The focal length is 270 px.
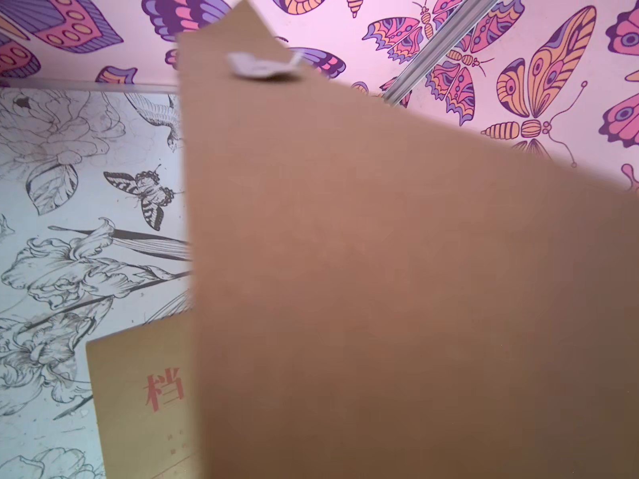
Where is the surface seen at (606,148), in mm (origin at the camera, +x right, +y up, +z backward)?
(480, 142, -426)

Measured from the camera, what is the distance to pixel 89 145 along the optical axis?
36.5 cm

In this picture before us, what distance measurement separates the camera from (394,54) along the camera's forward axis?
1.949 ft

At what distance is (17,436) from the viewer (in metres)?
0.274

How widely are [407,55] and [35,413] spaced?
0.817m

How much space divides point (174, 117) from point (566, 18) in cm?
66.5

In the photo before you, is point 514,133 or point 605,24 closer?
point 605,24

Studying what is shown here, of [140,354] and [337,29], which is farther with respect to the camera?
[337,29]

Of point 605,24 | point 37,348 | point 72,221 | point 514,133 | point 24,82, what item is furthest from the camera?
point 514,133

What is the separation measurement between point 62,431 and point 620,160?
0.822 m

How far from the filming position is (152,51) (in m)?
0.393

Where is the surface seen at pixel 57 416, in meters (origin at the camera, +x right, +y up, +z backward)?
(-0.267, -0.170, -0.290)

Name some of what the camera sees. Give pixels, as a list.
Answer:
- upright brown paper file bag [416, 291]

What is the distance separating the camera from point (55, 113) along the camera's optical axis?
356 millimetres

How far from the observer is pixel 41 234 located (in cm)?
32.0

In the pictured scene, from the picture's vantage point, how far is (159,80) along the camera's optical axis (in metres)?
0.440

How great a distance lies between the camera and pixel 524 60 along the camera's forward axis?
48.9 centimetres

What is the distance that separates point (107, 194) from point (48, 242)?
7.8 centimetres
